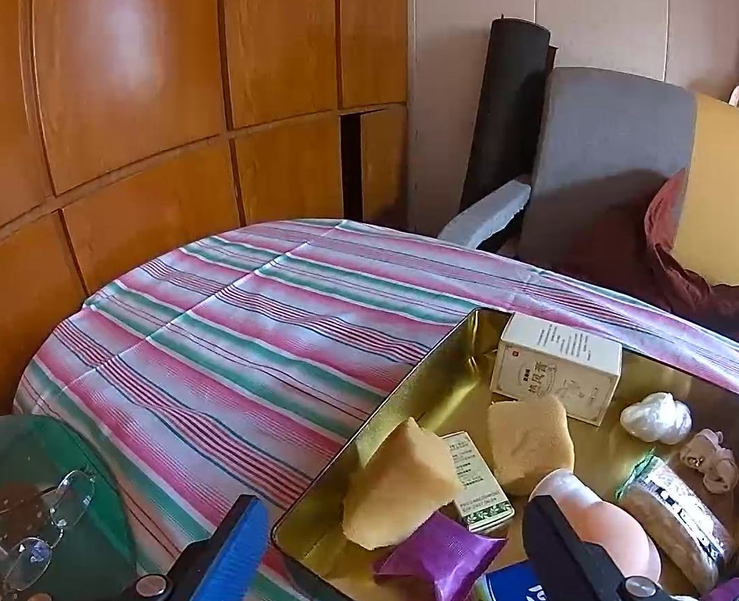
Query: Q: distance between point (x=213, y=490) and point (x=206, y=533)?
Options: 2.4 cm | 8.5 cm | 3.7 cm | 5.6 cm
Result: 3.7 cm
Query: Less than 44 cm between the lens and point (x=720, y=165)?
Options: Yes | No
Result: No
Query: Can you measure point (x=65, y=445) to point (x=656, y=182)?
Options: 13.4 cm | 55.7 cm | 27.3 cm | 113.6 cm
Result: 113.6 cm
